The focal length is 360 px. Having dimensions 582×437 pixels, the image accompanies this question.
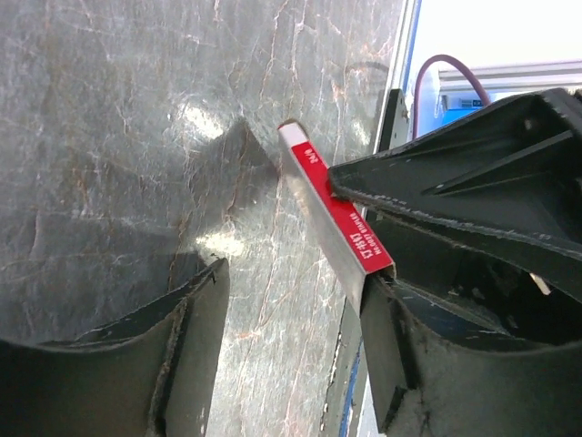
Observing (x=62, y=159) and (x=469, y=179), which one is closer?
(x=62, y=159)

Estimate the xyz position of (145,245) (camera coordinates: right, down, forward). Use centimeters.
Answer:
(-5.1, 0.9, 12.0)

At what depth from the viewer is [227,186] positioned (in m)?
0.155

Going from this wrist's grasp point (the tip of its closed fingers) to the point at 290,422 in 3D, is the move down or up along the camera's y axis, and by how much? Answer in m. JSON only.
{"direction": "down", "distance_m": 0.118}

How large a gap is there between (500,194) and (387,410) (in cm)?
7.8

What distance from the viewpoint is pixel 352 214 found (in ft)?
0.437

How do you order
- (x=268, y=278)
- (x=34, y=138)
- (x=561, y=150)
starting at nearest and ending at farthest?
1. (x=34, y=138)
2. (x=561, y=150)
3. (x=268, y=278)

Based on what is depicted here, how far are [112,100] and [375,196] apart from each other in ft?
0.292

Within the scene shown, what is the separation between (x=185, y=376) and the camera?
8.9 cm

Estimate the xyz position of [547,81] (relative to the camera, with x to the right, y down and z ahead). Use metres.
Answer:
(0.420, -0.230, 0.589)

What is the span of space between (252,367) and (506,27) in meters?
0.615

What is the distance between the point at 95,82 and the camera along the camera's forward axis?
0.324ft

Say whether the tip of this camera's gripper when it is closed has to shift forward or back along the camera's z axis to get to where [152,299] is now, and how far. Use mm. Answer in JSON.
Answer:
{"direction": "back", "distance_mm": 25}

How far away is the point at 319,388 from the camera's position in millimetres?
281

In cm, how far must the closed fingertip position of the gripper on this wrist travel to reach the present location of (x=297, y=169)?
4.1

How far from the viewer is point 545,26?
52.6 cm

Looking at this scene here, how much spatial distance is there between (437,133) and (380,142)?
23.1 cm

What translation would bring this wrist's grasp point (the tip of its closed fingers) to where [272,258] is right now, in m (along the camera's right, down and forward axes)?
(-0.011, 0.002, 0.046)

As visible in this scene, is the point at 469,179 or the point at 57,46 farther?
the point at 469,179

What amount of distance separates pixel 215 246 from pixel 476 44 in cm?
61.3

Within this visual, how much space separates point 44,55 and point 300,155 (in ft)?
0.305

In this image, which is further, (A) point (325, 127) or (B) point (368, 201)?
(A) point (325, 127)

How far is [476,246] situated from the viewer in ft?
0.369

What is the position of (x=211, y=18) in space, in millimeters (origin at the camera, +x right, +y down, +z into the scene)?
(-33, -77, 135)

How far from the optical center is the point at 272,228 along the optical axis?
0.192 metres

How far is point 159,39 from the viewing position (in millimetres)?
116

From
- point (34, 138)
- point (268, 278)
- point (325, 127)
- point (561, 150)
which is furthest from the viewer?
point (325, 127)
